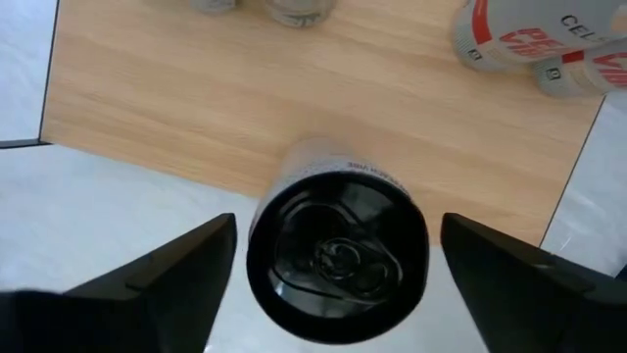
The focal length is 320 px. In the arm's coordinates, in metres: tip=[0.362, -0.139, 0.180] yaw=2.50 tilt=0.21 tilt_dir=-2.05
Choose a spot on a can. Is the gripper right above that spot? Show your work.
Can: at (338, 254)
Going straight down, the gripper lands at: (342, 231)
Offset right in the image ~ -0.003 m
Offset up in the image ~ -0.001 m
Image right, in the arm's axes = (cos(yaw), sin(yaw)) = (cos(2.50), sin(2.50)) = (-0.801, 0.598)
Image up, in the arm's axes = (-sin(yaw), cos(yaw)) = (-0.598, -0.801)
Move = offset right * image right + offset up * image up = -0.003 * (-0.801, 0.598) + (-0.001) * (-0.598, -0.801) = (0.003, -0.001) m
Goal = tip + move = (0.362, -0.139) + (0.003, -0.001) = (0.365, -0.140) m
Distance to move = sqrt(0.003**2 + (-0.001)**2) = 0.003 m
Lined up (within 0.02 m)? 0.003 < 0.02, so yes
